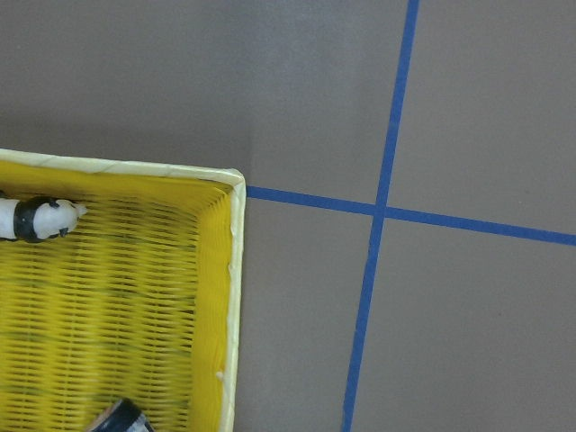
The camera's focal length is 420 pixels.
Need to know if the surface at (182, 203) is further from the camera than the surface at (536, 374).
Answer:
Nope
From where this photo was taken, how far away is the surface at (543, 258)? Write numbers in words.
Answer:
Fifteen inches
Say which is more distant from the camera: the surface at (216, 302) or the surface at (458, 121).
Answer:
The surface at (458, 121)
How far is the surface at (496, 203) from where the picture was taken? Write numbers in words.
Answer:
Fifteen inches
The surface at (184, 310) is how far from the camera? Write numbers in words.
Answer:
Fourteen inches
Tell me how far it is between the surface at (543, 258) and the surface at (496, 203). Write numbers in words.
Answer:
Three inches
